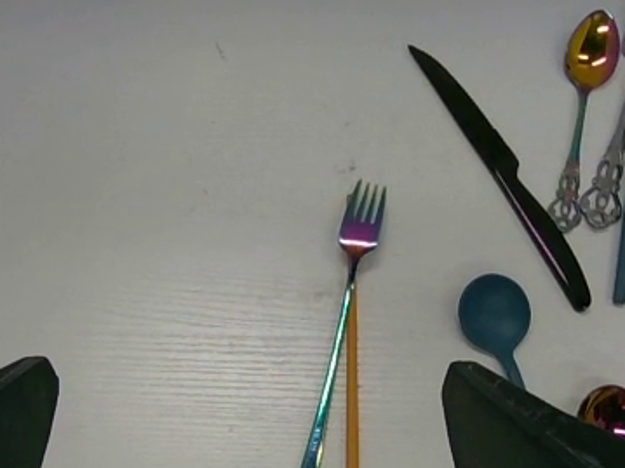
Moving straight along its axis, the tool tip reaches the level of the iridescent metal fork at <336, 355> after 13.9 cm.
In the left-right direction, the iridescent metal fork at <336, 355> is displaced from the claw by 4.1 cm to the right.
